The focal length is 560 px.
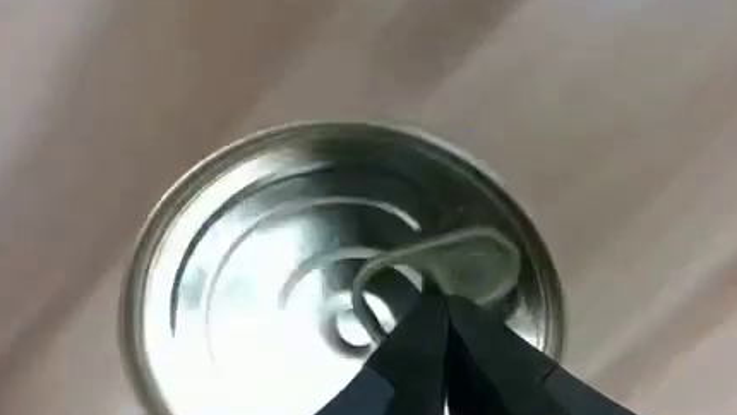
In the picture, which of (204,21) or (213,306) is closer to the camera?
(204,21)

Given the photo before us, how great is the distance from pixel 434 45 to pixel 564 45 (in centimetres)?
2.8

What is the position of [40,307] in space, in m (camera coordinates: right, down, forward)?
(-0.089, 0.027, 0.154)

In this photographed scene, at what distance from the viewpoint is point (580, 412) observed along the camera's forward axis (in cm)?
6.0

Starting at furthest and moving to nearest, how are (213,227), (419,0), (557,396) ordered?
(213,227)
(419,0)
(557,396)

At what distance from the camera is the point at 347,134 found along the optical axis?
0.427ft

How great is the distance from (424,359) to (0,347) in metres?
0.141

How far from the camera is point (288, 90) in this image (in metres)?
0.128

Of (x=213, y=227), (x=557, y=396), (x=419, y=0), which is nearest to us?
(x=557, y=396)

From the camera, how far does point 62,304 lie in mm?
153

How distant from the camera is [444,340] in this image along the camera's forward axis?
0.082m

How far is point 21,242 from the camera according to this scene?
0.148 meters

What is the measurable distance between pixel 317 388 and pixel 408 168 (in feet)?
0.208

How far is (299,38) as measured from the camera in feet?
0.408

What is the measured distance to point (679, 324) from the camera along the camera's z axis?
13.5cm

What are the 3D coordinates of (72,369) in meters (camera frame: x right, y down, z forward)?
(-0.084, 0.046, 0.160)

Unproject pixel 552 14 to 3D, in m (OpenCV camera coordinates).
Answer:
(0.039, -0.041, 0.117)

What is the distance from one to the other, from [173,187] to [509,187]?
7.9cm

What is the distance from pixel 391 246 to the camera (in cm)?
13.6

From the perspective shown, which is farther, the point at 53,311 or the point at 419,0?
the point at 53,311

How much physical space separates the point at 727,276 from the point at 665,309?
16 millimetres

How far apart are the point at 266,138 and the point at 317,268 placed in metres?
0.034

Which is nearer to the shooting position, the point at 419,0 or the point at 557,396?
the point at 557,396
